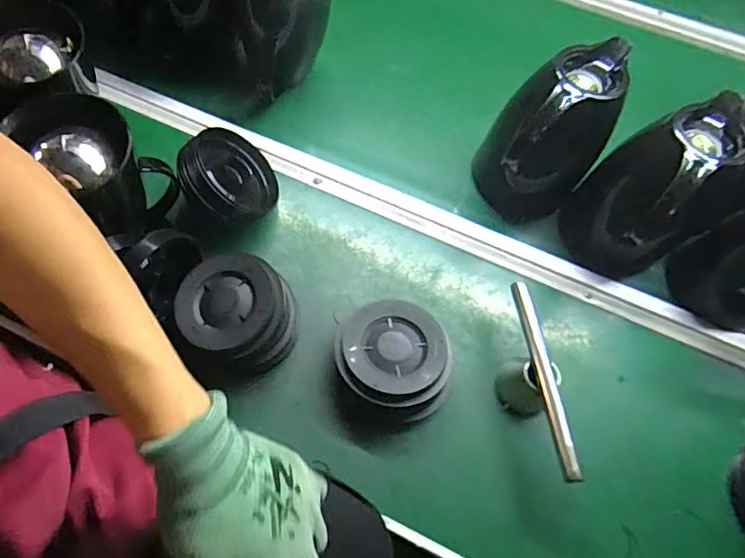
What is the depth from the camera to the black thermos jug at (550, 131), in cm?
66.3
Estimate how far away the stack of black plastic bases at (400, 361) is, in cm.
59.5
